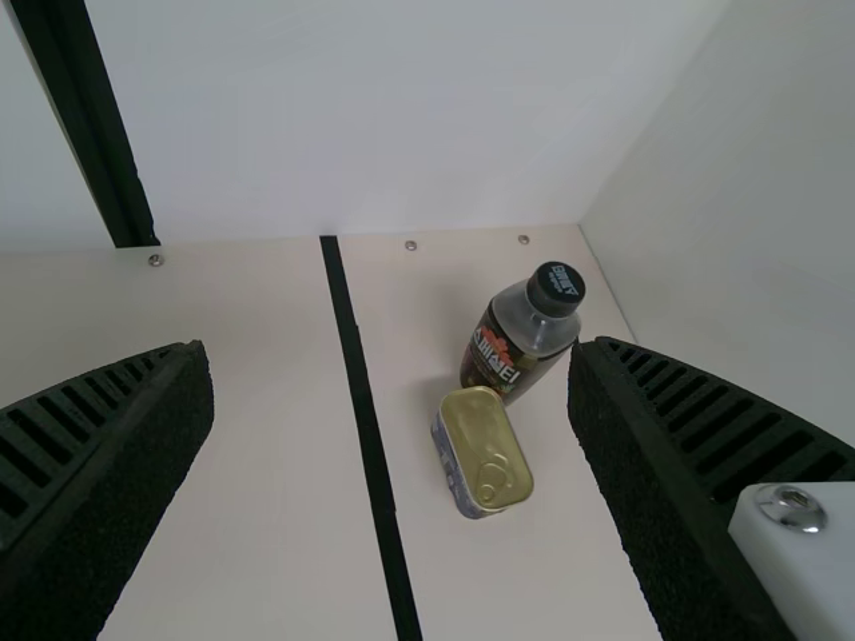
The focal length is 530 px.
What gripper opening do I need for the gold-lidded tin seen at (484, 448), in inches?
Somewhere near 2.5 in.
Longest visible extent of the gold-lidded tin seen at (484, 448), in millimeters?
My estimate is 101 mm.
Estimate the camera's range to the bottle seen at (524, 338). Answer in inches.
It's roughly 15.5 in from the lens.
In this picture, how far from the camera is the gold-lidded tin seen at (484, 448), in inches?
It's roughly 16.6 in from the lens.
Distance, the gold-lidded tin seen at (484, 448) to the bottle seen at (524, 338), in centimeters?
It comes to 9.7 cm.
